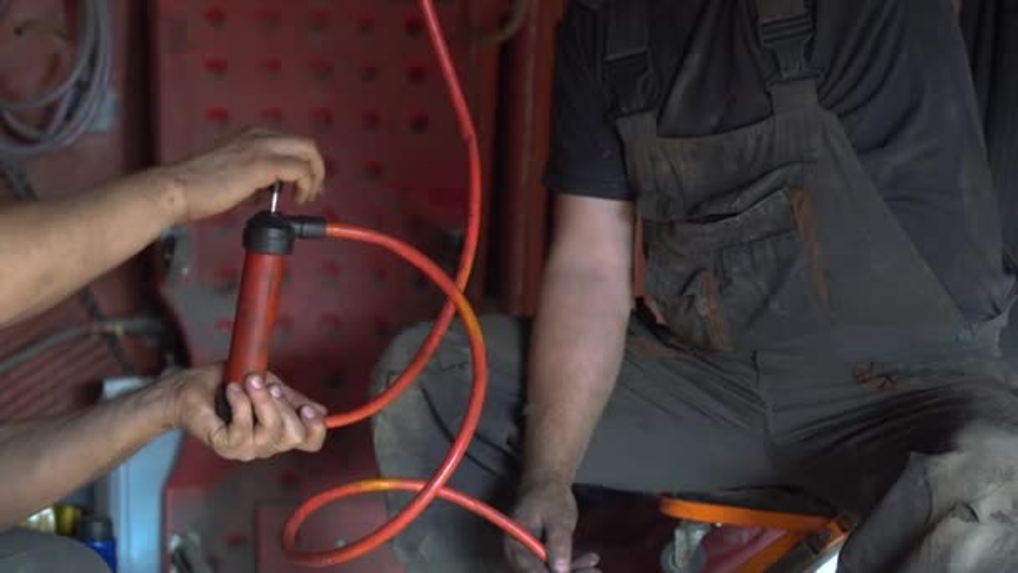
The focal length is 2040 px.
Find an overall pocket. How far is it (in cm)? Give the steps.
Location: (737, 267)
Endpoints: (645, 275), (821, 260)
Size in pixels = sqrt((821 - 645)**2 + (275 - 260)**2) = 177 px
Actual size ~ 19.0 cm
Depth = focal length * actual size / size in pixels = 2040 * 19.0 / 177 = 219.0 cm
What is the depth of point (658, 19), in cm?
229.4
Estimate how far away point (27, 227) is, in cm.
171.9
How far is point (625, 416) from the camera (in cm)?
228.3
